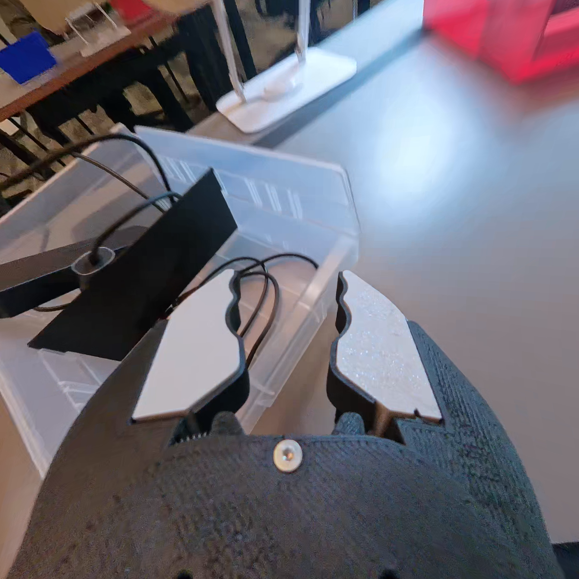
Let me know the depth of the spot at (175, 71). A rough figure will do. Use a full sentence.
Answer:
The spot at (175, 71) appears at a camera distance of 2.49 meters.
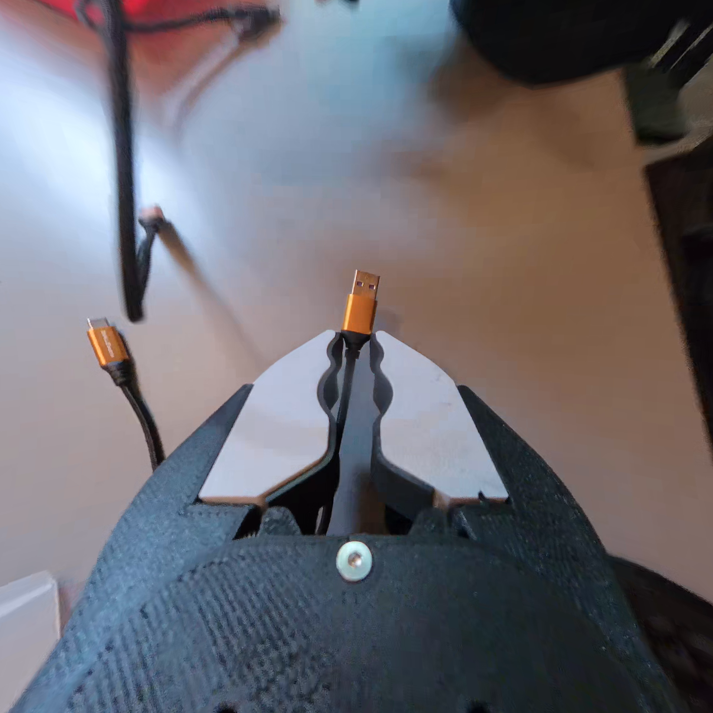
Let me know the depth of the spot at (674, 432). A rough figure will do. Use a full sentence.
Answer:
The spot at (674, 432) appears at a camera distance of 0.17 meters.
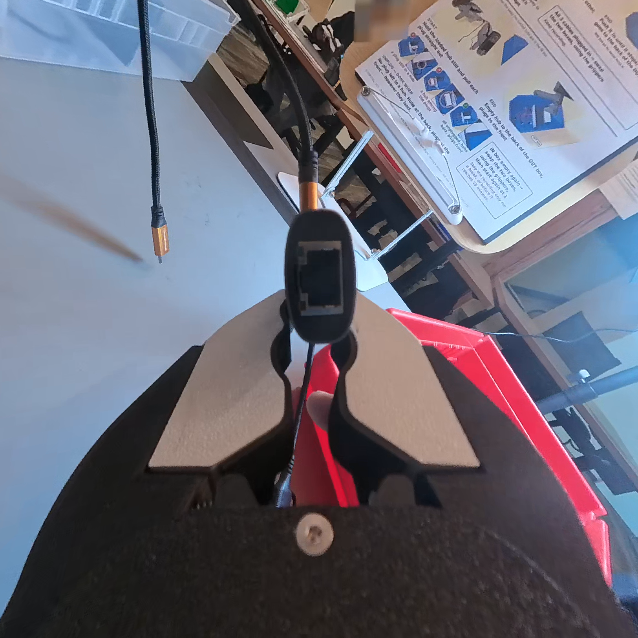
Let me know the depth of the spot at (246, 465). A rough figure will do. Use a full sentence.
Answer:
The spot at (246, 465) appears at a camera distance of 0.07 meters.
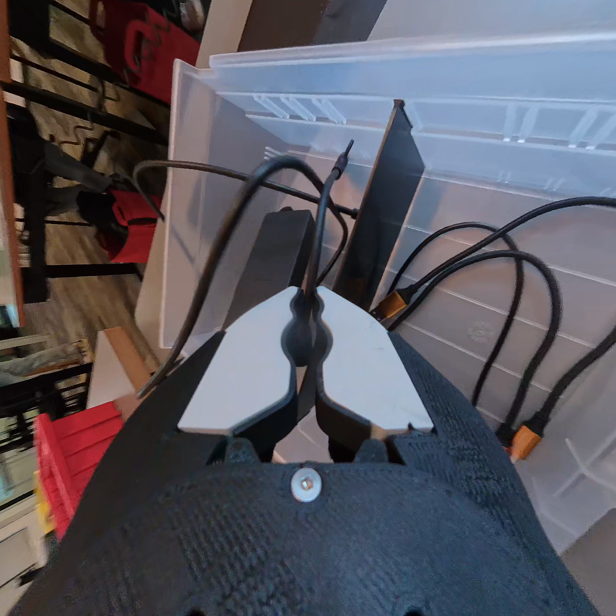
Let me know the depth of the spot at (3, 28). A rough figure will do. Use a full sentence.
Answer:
The spot at (3, 28) appears at a camera distance of 0.78 meters.
